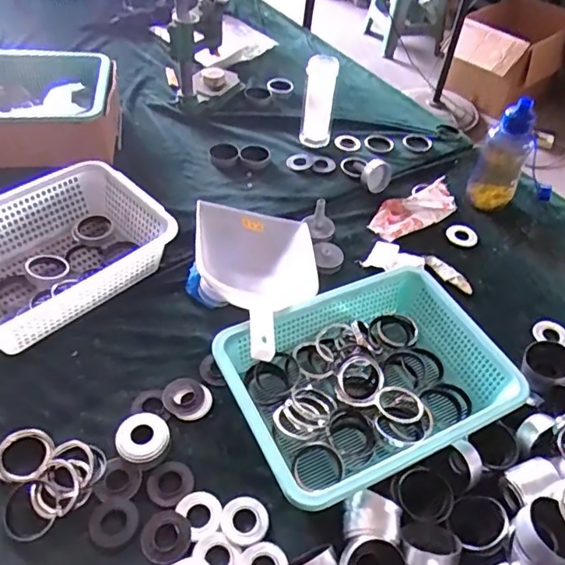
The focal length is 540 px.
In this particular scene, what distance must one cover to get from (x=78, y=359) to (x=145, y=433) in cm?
18.3

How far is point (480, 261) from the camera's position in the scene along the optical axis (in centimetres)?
99.3

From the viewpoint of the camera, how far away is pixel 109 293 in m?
0.857

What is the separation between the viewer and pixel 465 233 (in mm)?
1024

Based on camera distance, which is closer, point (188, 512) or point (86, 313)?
point (188, 512)

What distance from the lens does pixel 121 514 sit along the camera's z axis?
2.207 ft

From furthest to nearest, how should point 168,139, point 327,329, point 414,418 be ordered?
point 168,139, point 327,329, point 414,418

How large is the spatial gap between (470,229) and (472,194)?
102mm

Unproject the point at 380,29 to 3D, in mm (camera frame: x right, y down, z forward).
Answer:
(444, -1147, 2461)

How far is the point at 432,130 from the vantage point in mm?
1200

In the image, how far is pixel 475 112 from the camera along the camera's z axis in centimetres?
227.9

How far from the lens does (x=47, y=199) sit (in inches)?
36.39

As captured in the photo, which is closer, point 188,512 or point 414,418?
point 188,512

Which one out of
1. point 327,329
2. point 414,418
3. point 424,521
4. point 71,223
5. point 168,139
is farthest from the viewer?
point 168,139

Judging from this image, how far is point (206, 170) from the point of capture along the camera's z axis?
3.601ft

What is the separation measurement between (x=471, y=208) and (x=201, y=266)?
1.886ft

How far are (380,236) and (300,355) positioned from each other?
317mm

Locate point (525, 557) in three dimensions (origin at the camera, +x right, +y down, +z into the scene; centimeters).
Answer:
(27.2, 30.7, 60.5)

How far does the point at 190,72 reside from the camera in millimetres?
1177

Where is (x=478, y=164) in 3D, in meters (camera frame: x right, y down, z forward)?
(0.396, -0.239, 1.097)

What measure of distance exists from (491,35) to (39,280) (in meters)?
1.916

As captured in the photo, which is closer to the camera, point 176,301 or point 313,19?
point 176,301

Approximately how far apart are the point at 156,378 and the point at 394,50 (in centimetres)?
209.6
